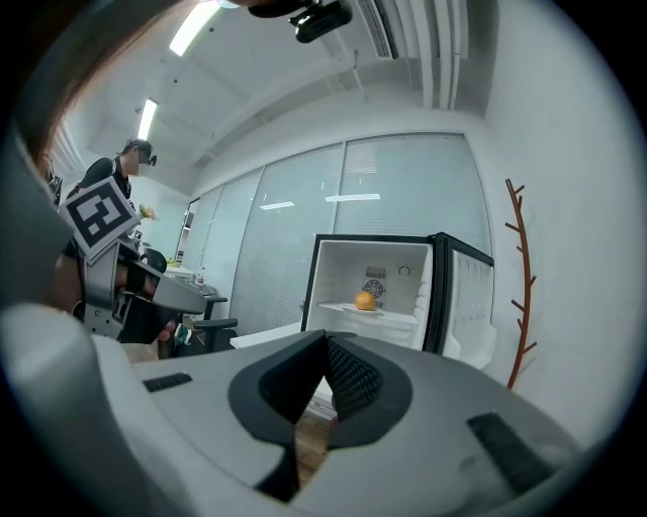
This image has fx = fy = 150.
Input: What's the z-distance of the spot at pixel (313, 241) from the camera?
Output: 1164 millimetres
Input: If I drew a straight line from the orange near (365, 300) to the spot at pixel (357, 224), how long would it be?
Output: 679 millimetres
Input: Camera distance of the orange near (365, 300)?
Output: 478 millimetres
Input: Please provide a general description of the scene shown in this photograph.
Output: The photograph shows an indoor room with white walls, viewed through a wide-angle lens above a grey and black gripper. A small open refrigerator holding a round orange object stands in front of large glass panels with blinds. A person wearing a cap is visible on the left near a black-and-white square marker, and a reddish-brown branching stand is on the right.
Input: depth from camera for the spot at pixel (362, 293)
Output: 501 millimetres
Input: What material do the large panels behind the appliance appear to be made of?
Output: The large panels appear to be made of glass.
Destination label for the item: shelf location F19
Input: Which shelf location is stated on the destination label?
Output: Shelf location F19
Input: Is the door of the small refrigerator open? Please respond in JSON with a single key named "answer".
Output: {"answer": "yes"}
